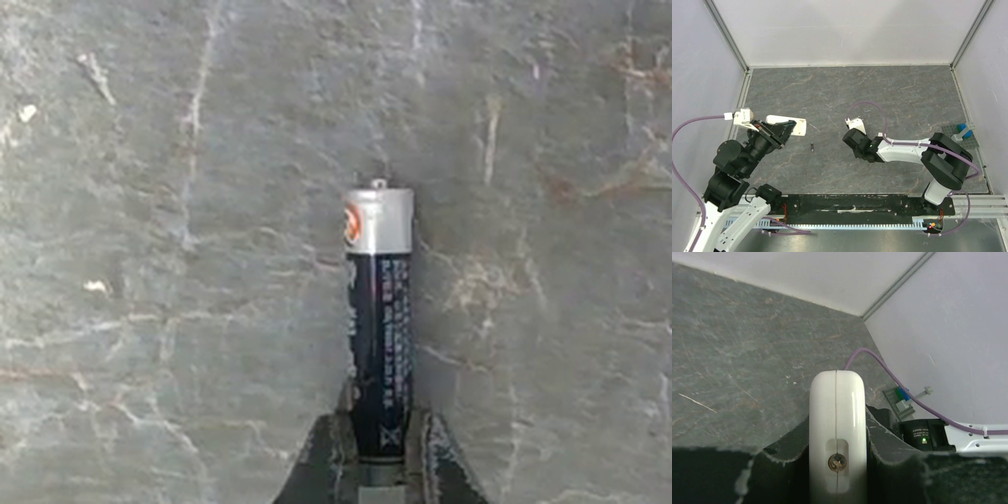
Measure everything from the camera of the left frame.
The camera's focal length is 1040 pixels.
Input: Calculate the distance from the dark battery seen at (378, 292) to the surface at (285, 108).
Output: 3 cm
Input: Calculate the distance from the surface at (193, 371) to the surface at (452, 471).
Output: 5 cm
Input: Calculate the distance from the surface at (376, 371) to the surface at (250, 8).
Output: 5 cm
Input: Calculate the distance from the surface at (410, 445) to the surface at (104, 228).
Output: 6 cm
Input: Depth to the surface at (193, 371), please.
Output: 15 cm
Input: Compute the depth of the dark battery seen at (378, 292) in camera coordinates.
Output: 15 cm
